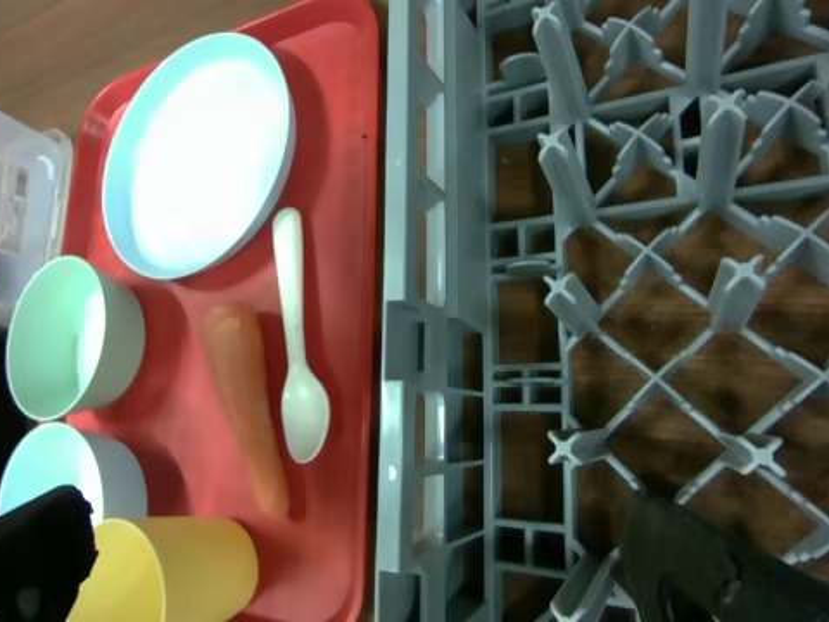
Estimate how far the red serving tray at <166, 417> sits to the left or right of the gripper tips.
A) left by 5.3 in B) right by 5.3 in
A) left by 5.3 in

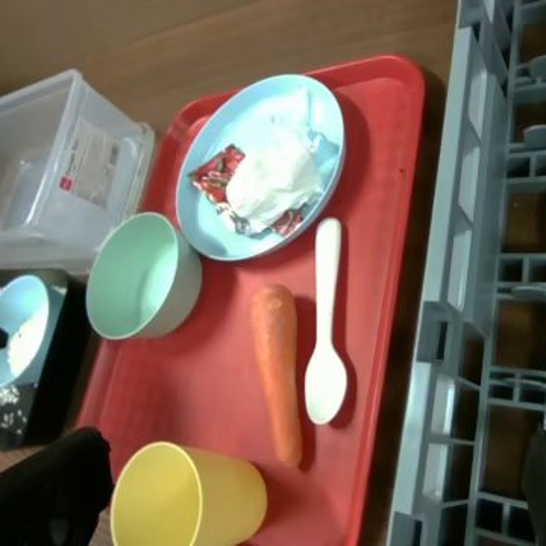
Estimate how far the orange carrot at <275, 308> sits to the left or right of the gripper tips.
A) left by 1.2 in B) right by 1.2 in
A) left by 1.2 in

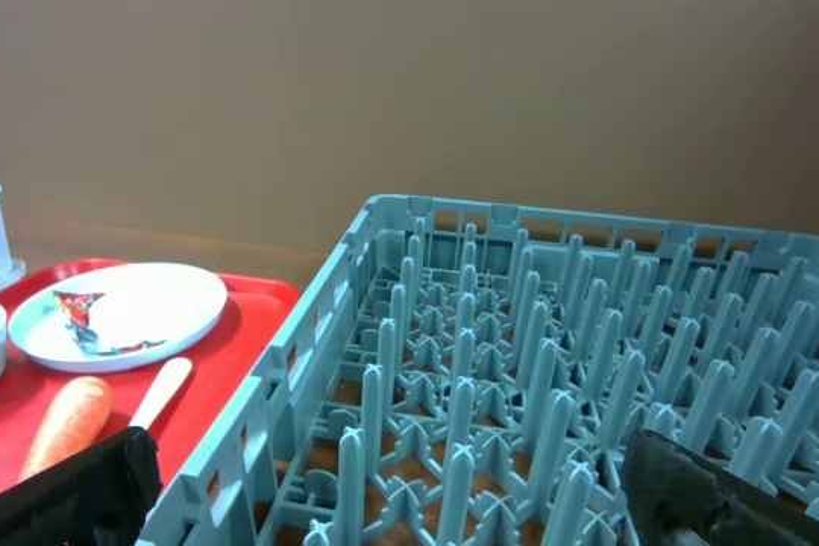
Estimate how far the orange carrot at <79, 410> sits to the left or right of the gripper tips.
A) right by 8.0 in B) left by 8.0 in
B) left by 8.0 in

